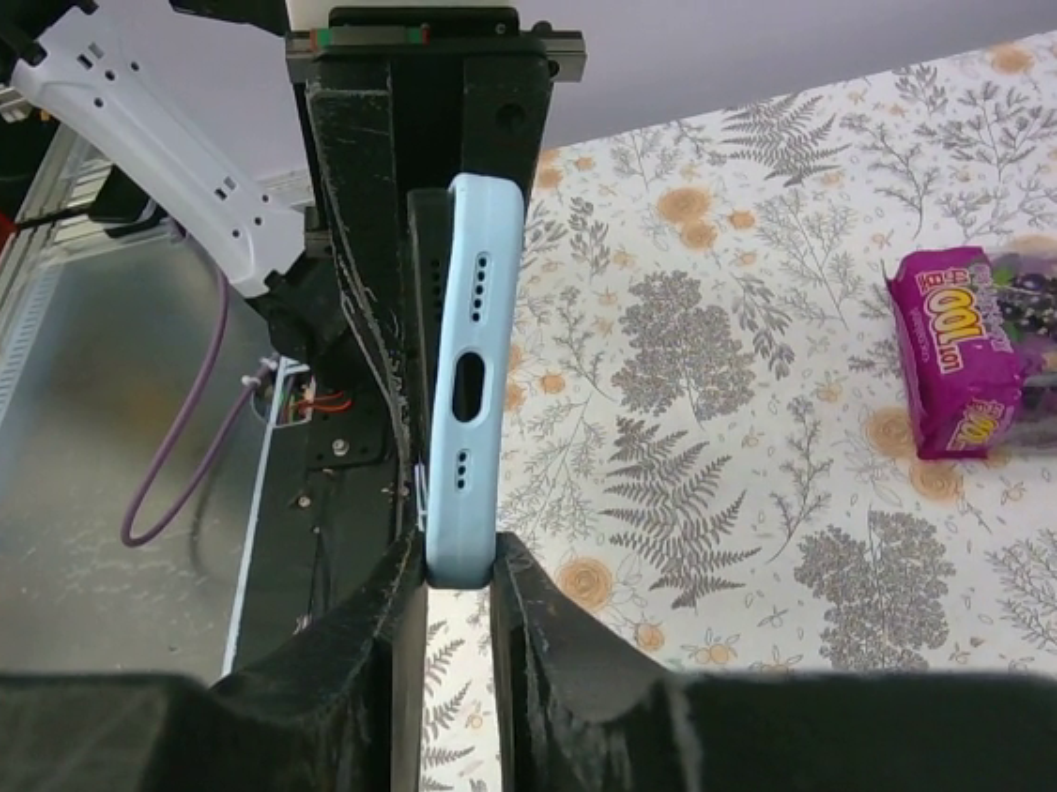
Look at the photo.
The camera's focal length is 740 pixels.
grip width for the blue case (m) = 0.011
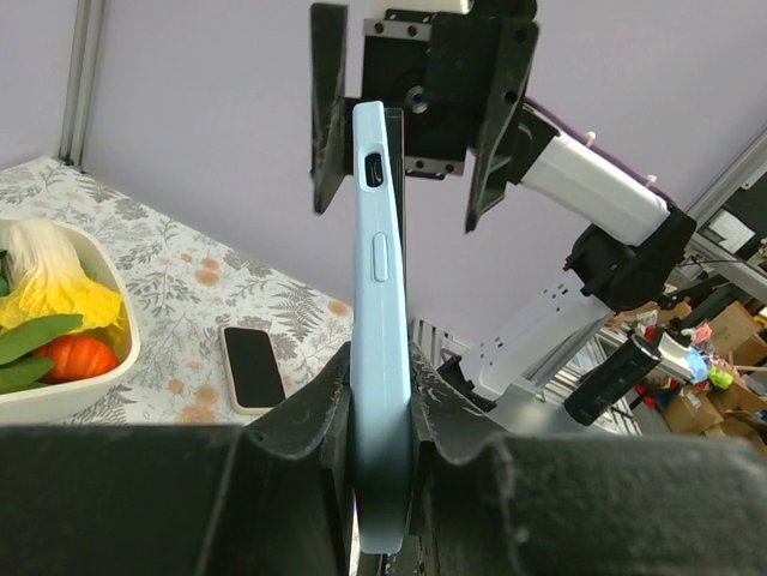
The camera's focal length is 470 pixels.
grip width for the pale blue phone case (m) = 0.012
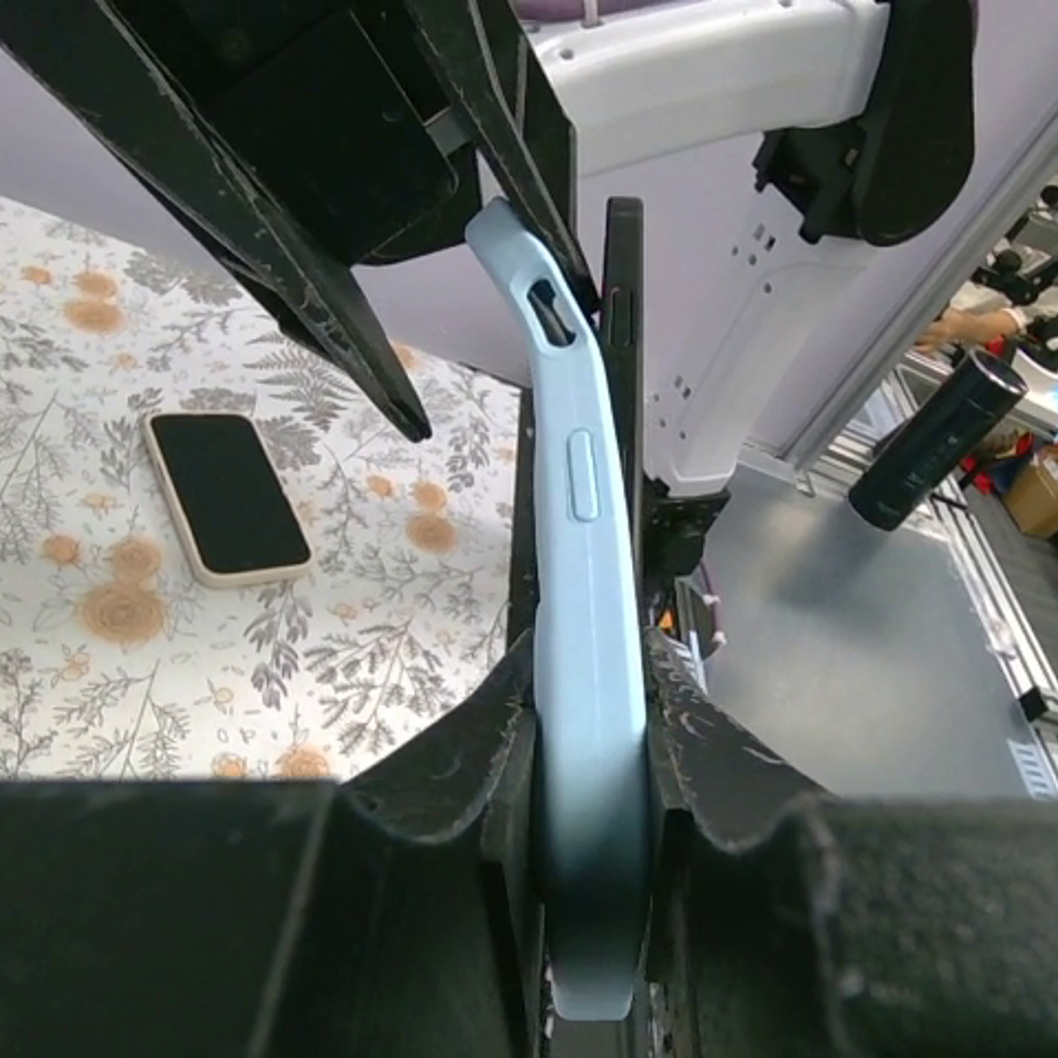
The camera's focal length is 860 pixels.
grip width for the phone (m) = 0.077
